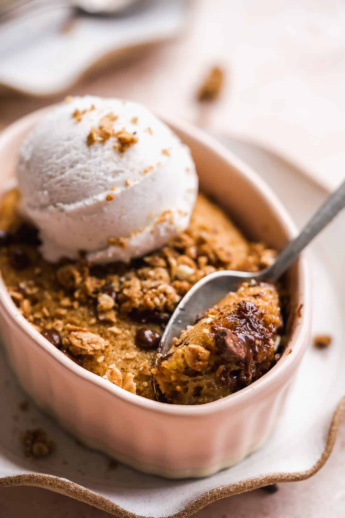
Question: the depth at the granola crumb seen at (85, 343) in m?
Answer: 0.213

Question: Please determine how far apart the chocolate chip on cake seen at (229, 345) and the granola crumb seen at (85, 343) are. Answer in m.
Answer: 0.041

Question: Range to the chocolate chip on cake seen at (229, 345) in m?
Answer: 0.195

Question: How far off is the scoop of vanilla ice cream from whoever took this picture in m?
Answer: 0.227

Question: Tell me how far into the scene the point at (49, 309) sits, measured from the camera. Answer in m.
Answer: 0.228

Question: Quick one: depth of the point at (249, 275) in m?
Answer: 0.233

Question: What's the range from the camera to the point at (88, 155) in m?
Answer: 0.228

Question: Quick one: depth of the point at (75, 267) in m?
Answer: 0.234

